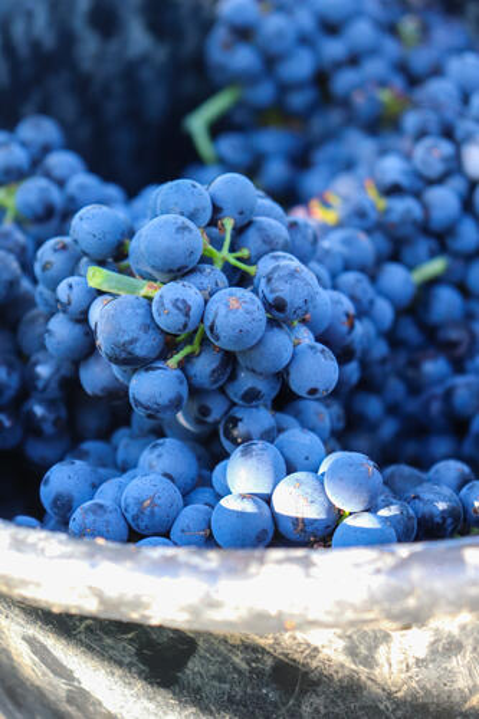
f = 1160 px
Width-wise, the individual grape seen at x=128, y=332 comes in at 1.4 cm.
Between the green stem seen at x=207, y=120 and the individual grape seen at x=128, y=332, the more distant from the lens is the green stem.
